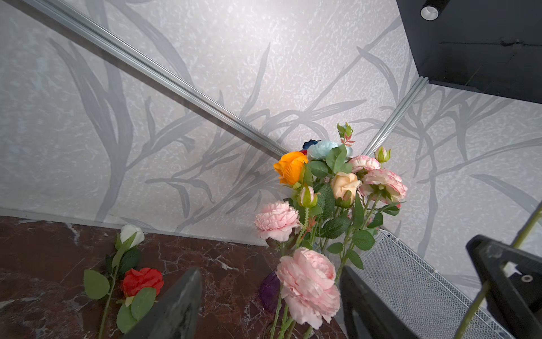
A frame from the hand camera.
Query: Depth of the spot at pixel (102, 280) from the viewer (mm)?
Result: 352 mm
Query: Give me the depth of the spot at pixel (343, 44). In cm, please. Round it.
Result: 58 cm
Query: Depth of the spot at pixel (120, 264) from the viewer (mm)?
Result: 415 mm
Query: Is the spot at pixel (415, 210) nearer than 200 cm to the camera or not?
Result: yes
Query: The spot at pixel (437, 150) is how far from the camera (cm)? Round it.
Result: 72 cm
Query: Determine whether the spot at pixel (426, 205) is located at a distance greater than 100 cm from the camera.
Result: no
